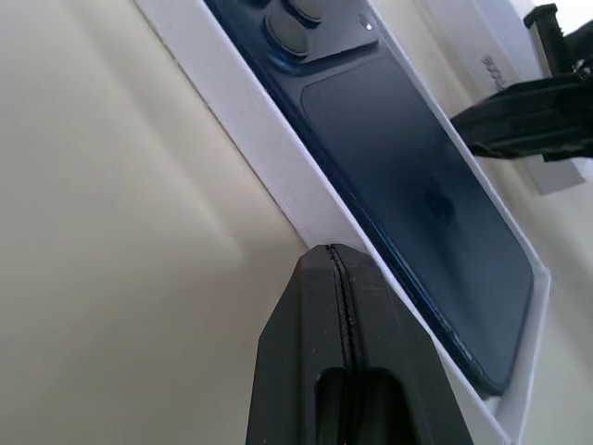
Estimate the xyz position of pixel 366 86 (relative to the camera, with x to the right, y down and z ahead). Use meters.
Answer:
(0.024, -0.048, 0.126)

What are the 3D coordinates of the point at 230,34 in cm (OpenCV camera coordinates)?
(-1.7, -5.0, 9.5)

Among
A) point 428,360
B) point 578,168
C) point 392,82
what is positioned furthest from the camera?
point 578,168

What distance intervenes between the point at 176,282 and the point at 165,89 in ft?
0.190

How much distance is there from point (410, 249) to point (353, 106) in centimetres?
4.9

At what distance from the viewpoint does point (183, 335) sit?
87mm

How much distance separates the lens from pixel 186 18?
100 mm

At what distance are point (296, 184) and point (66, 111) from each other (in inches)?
2.42

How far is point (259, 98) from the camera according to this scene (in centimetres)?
9.7

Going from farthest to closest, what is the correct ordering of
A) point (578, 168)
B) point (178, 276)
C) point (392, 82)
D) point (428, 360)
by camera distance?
1. point (578, 168)
2. point (392, 82)
3. point (178, 276)
4. point (428, 360)

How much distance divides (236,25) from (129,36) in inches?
1.44

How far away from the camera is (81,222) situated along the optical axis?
8.4cm

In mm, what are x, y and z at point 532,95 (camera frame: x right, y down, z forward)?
(100, -55, 153)

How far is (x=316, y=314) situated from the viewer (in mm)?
65

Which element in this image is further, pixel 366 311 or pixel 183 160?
pixel 183 160

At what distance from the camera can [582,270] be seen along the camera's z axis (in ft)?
0.835

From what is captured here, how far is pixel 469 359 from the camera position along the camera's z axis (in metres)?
0.102

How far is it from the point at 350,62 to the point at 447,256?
73 mm

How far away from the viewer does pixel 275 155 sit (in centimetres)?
10.2

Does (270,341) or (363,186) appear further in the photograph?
(363,186)

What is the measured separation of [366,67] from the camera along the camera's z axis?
13.2 centimetres

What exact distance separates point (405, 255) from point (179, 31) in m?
0.091

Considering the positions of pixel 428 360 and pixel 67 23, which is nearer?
pixel 428 360
